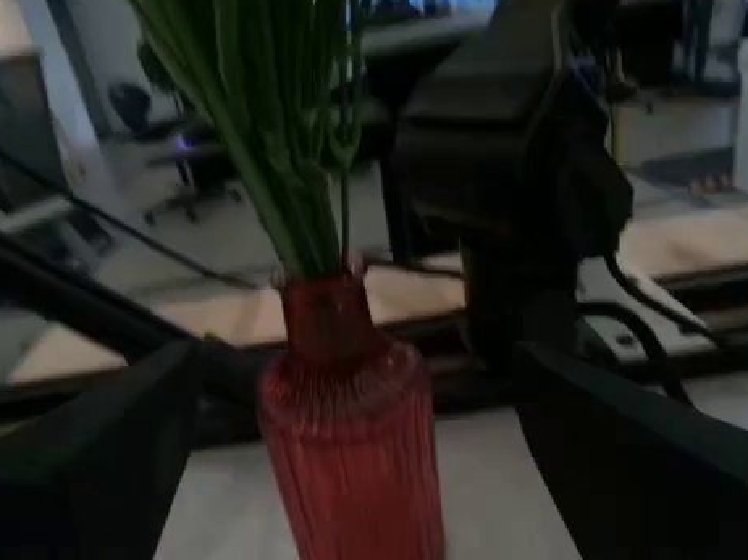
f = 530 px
Q1. how far forward along the approach axis is the red vase seen at (x=346, y=449) relative to the finger tips
Give it in centimeters. Digits only.
A1. 3.2

Q2. Is the pointing axis of your fingers within 2 centimeters of the red vase seen at (x=346, y=449)? (Y/N)
A2. N

